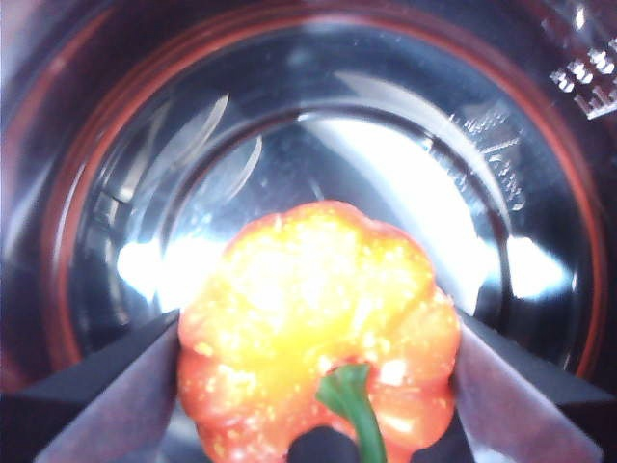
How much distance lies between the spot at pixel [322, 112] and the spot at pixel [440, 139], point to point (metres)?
Around 0.047 m.
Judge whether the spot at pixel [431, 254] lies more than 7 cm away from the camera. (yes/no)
Yes.
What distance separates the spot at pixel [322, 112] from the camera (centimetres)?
Around 16.9 cm.
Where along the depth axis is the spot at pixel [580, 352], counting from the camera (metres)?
Around 0.142 m.
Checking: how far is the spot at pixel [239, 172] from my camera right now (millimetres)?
Around 169 mm.
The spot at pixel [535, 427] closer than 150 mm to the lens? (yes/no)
Yes.
